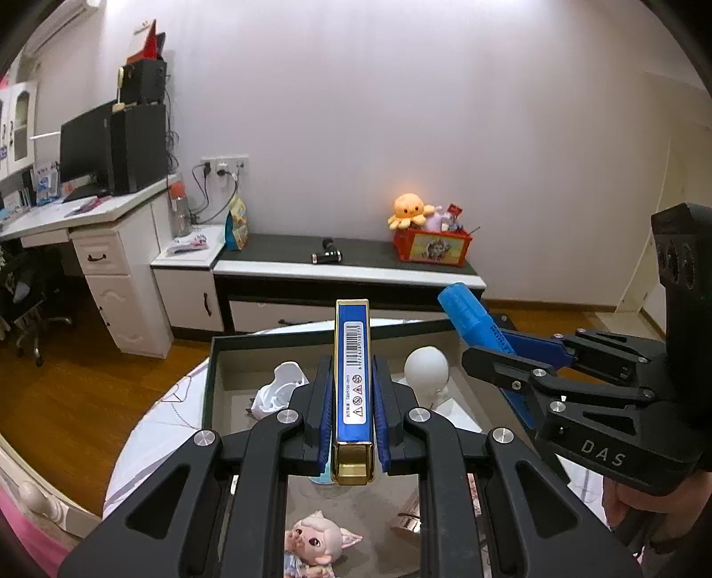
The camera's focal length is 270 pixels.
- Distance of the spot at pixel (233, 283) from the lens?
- 103.1 centimetres.
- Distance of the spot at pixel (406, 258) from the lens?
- 119.7 centimetres.
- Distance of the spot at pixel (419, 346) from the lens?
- 30.5 centimetres.
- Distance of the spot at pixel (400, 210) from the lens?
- 113.5 centimetres.
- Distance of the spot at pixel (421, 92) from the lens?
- 95.7 centimetres.
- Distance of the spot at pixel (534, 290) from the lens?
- 163.8 centimetres.
